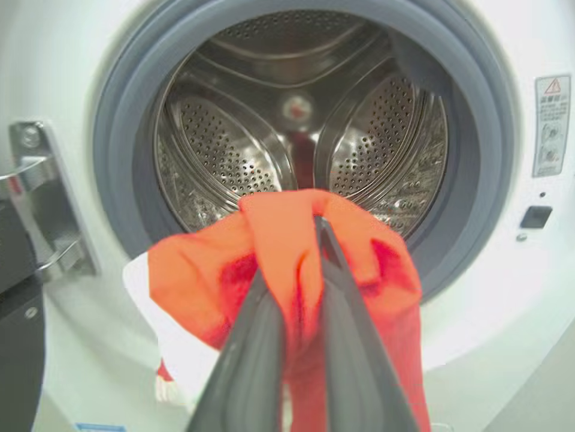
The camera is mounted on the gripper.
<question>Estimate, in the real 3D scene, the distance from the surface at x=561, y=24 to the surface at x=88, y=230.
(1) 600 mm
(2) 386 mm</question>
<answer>2</answer>
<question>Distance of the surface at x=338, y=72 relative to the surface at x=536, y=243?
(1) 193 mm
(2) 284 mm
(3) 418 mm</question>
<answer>3</answer>
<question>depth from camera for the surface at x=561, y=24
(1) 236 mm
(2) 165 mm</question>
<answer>2</answer>
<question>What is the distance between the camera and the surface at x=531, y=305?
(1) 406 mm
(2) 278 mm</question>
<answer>2</answer>
